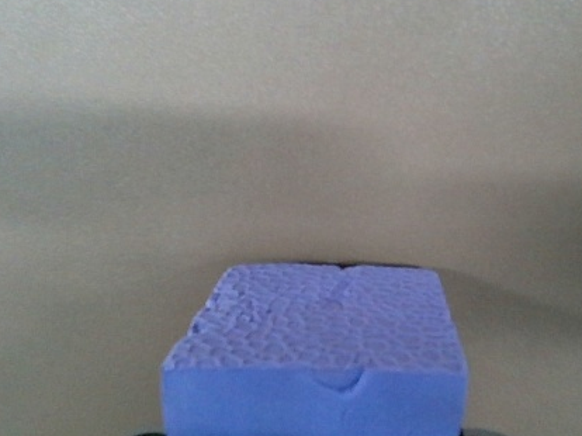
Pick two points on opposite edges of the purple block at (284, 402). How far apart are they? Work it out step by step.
Actual size ≈ 5.7 cm
Edges: (163, 402), (464, 402)
Apparent size = 464 - 163 = 301 px
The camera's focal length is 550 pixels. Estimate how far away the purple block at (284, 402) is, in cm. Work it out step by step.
Depth = focal length * actual size / apparent size = 550 * 5.7 / 301 = 10.4 cm
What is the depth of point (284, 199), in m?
0.156
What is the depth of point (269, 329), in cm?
11.3
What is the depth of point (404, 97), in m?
0.149
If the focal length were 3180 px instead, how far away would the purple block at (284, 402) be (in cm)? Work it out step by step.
Depth = focal length * actual size / apparent size = 3180 * 5.7 / 301 = 60.2 cm
